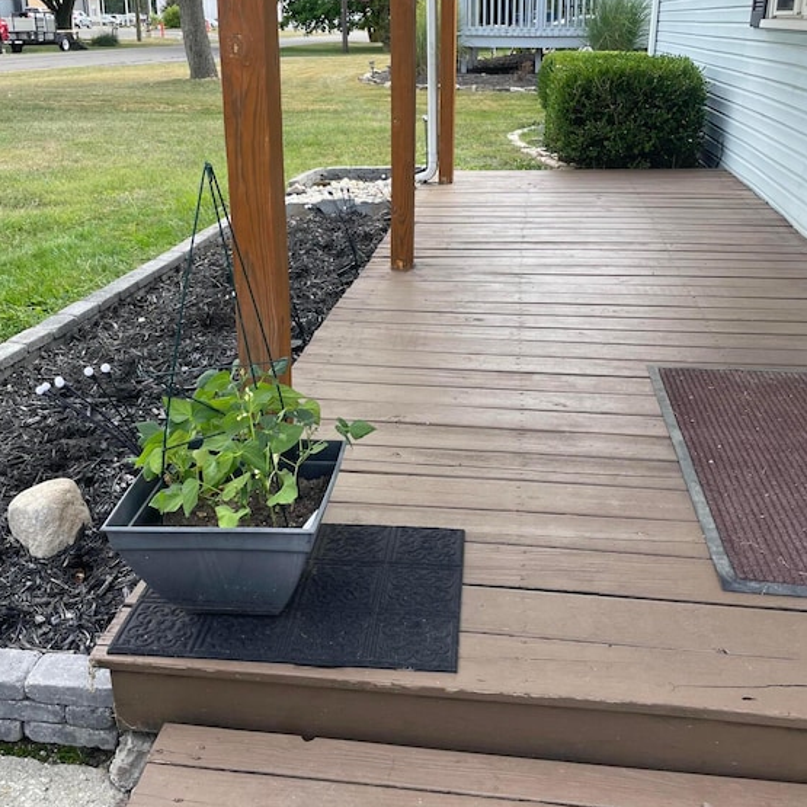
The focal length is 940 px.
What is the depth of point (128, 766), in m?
1.729
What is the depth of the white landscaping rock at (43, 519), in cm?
229.3
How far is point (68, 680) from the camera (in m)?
1.801
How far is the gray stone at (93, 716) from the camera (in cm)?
180.1
